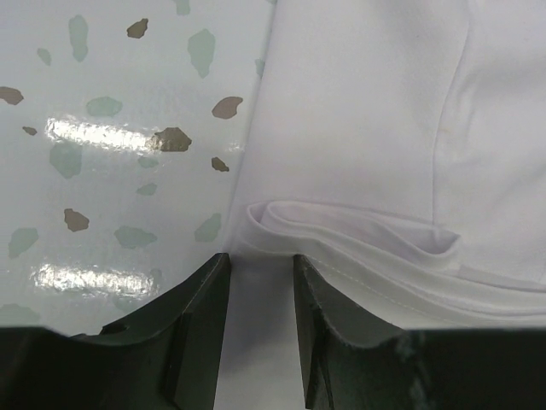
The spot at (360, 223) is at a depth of 161 millimetres.
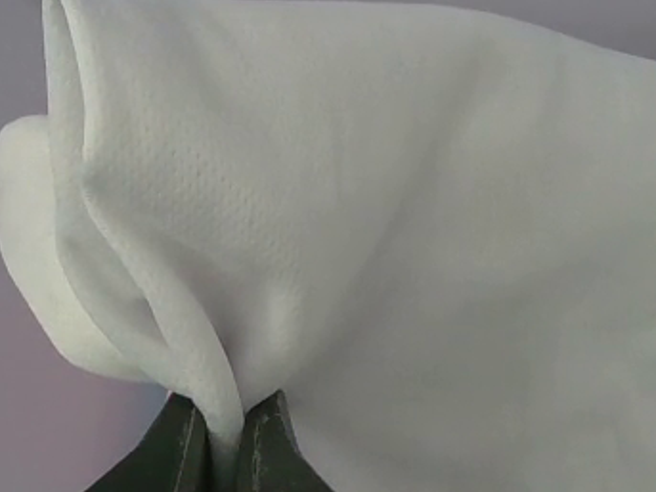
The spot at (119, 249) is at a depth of 118 millimetres.
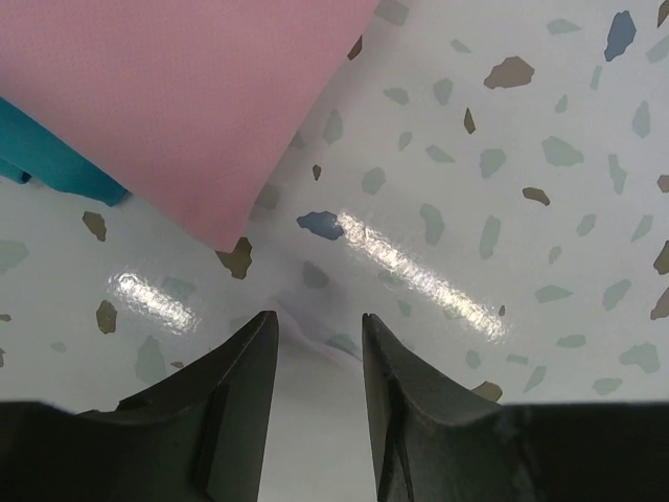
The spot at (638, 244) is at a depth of 188 millimetres.
